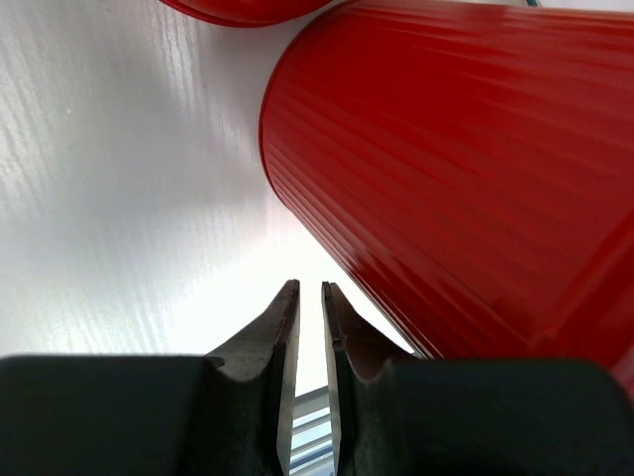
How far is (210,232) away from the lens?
17.5cm

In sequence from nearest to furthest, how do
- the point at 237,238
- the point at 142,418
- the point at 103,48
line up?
the point at 142,418
the point at 103,48
the point at 237,238

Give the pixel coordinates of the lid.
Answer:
(243, 8)

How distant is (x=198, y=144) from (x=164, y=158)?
0.55 inches

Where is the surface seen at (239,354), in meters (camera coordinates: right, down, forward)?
(-0.016, 0.023, 0.079)

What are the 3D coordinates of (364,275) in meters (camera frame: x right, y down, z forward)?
(0.013, 0.010, 0.111)

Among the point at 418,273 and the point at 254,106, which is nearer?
the point at 418,273

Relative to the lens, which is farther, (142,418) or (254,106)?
(254,106)

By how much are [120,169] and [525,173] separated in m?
0.135

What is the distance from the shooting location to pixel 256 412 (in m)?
0.050

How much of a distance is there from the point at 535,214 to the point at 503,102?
0.026m

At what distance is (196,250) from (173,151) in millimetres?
47

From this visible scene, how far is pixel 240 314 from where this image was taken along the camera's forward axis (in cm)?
20.8

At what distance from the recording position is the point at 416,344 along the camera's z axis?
0.096m

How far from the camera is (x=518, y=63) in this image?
0.262 ft

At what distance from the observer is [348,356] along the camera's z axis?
78 mm

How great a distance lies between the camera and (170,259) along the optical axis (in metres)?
0.172

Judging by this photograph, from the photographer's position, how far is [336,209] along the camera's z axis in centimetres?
11.4
